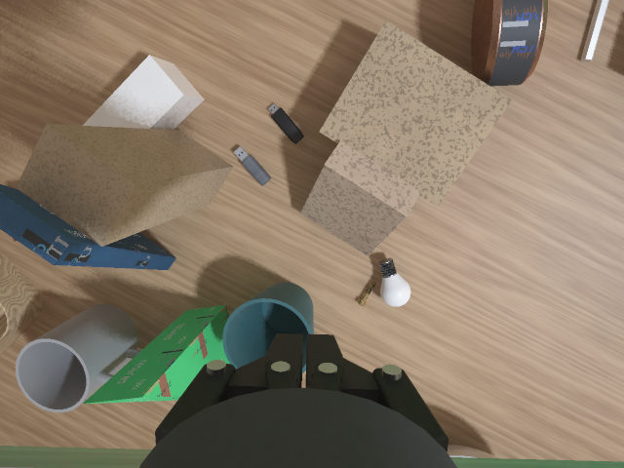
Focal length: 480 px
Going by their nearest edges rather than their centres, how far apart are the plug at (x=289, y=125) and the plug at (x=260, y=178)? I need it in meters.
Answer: 0.036
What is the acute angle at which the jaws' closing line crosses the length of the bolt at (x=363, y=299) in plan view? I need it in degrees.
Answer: 63
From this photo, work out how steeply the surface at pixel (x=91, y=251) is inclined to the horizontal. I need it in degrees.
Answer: 90
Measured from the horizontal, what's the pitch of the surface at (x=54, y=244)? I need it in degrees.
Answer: 19
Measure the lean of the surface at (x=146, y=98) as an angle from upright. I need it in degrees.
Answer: 90
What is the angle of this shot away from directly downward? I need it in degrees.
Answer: 14
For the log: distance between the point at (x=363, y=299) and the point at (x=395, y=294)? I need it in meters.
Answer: 0.038
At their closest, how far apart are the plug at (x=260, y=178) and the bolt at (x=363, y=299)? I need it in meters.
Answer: 0.134
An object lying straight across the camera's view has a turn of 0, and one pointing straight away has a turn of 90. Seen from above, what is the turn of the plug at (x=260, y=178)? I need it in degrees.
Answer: 48
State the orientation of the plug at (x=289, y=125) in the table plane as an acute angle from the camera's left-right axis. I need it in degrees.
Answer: 49
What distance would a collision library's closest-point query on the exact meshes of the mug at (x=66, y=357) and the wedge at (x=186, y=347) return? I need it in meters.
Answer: 0.026
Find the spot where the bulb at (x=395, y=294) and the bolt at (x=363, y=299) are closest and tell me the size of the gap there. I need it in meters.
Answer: 0.006
